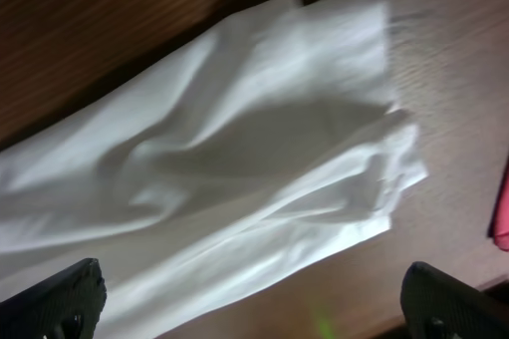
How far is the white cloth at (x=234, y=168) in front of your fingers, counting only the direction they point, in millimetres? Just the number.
68

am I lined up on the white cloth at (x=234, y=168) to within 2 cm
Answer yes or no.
Yes.

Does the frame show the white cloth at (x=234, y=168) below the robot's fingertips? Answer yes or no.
No.

